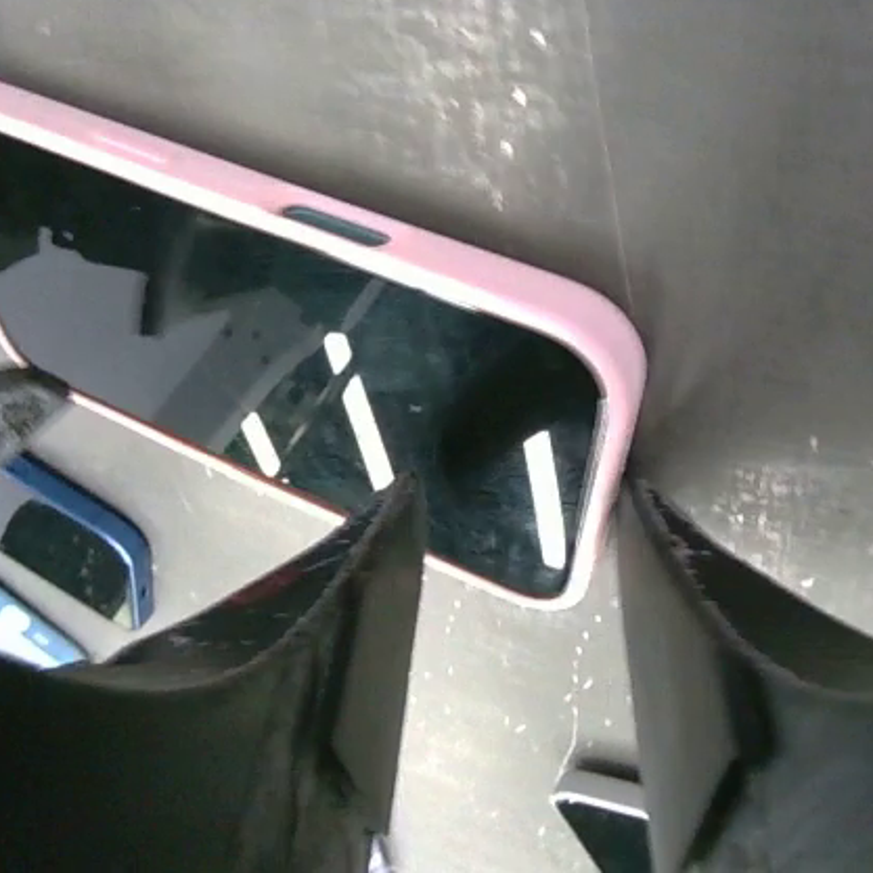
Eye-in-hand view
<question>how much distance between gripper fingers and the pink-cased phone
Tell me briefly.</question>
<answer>About 4.5 centimetres from the pink-cased phone.</answer>
